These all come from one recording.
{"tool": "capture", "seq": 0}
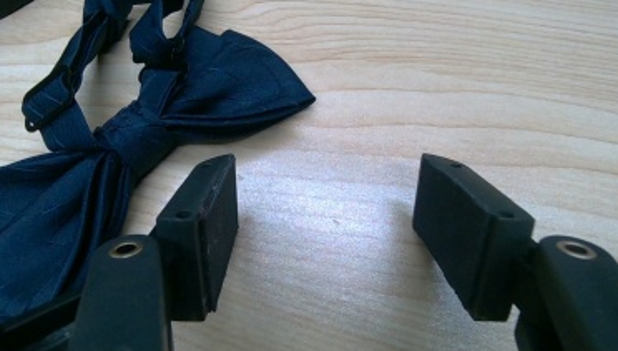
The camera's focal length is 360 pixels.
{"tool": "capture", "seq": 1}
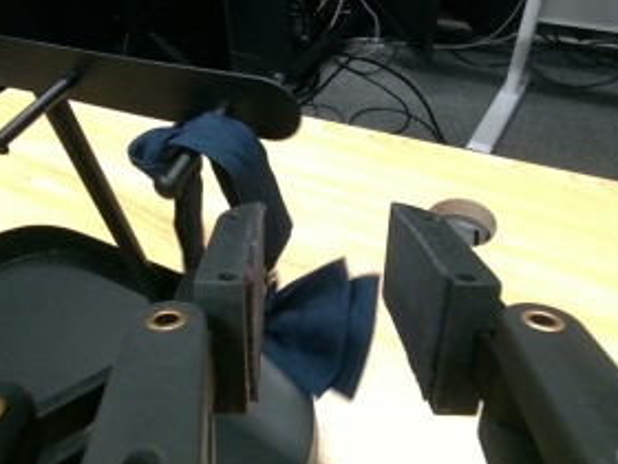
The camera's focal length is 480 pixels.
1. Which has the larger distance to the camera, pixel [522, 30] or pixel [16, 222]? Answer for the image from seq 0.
pixel [522, 30]
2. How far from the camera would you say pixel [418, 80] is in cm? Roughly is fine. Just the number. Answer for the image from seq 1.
168
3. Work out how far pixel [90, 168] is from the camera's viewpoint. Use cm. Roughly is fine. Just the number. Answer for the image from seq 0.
10
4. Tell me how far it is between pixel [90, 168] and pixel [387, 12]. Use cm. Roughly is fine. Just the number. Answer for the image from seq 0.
13
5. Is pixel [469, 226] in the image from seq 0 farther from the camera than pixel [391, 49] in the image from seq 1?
no
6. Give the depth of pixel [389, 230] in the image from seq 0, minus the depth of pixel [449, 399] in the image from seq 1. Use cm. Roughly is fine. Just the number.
3
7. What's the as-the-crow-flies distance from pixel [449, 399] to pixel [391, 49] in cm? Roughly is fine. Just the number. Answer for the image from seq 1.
191
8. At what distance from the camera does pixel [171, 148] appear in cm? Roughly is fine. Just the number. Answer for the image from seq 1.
15
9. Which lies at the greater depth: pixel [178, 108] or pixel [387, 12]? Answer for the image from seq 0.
pixel [387, 12]
